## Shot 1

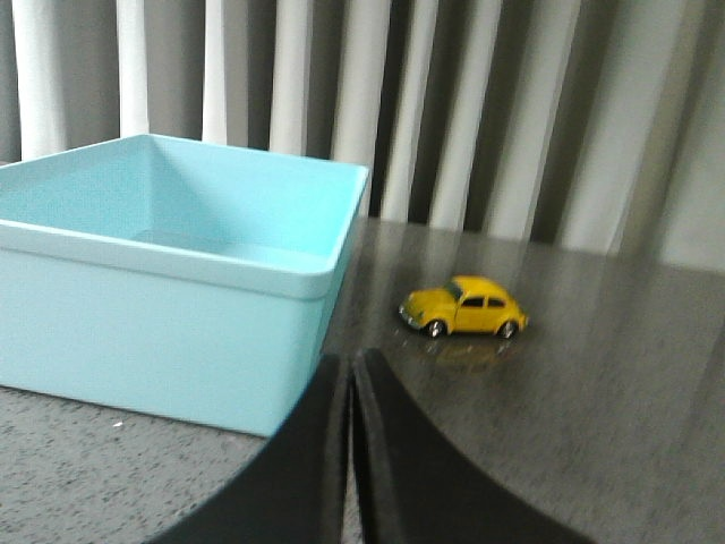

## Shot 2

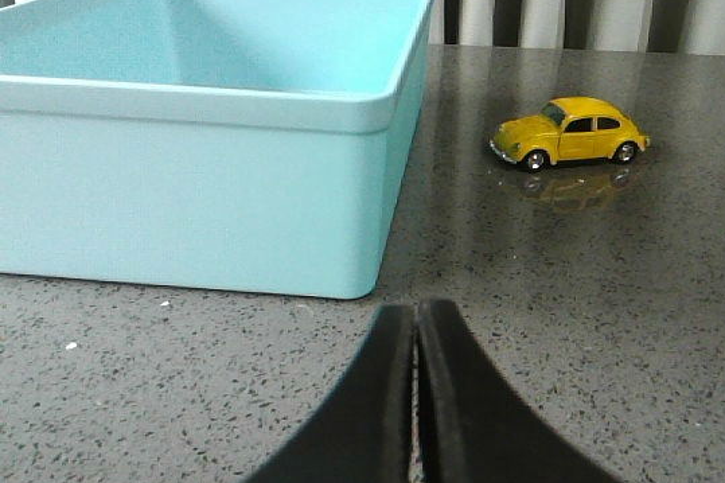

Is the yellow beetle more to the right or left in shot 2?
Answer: right
